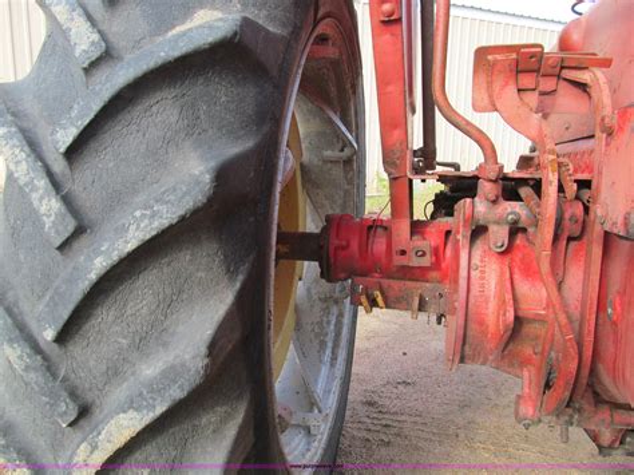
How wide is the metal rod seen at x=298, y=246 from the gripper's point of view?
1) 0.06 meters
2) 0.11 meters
1
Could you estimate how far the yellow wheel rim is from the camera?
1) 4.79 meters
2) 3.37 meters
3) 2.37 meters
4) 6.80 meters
3
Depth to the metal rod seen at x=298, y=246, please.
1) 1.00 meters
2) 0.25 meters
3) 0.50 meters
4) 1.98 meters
4
